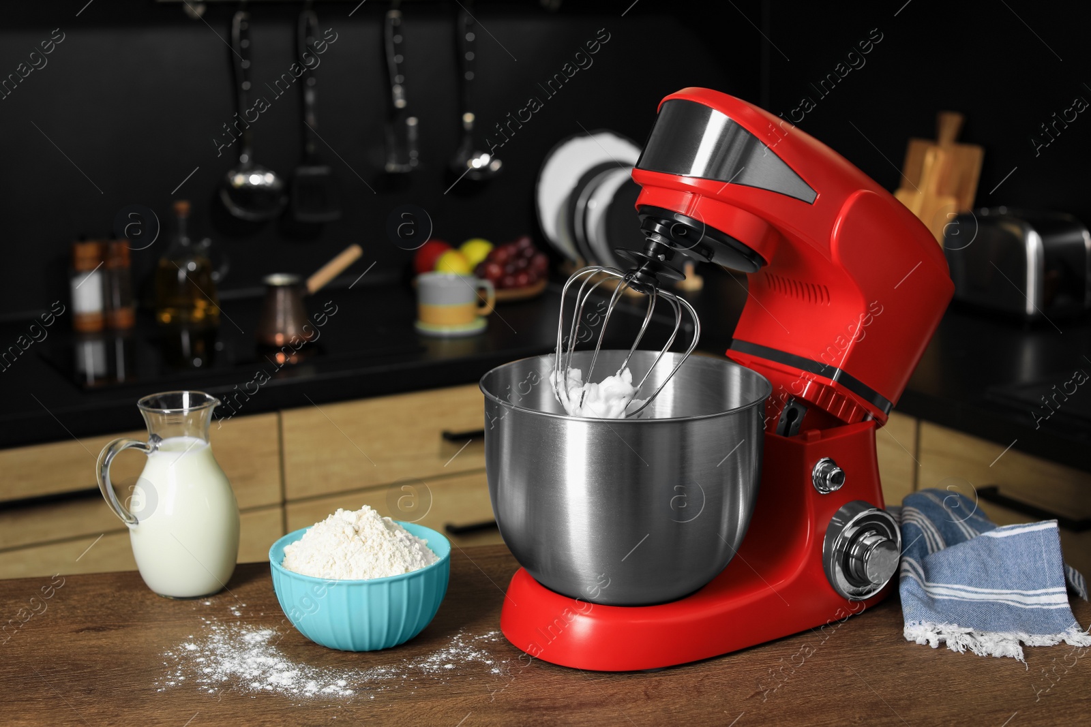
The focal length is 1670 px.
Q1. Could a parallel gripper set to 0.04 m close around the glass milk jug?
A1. No

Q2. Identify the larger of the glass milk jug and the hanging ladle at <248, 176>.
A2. The hanging ladle

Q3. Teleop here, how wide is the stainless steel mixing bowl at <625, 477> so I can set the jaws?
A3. ~0.20 m

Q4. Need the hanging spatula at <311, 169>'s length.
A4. ~0.34 m

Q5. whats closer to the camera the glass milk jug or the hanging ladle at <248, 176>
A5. The glass milk jug

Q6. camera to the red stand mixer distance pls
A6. ~1.38 m

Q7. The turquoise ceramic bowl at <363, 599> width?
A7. ~0.13 m

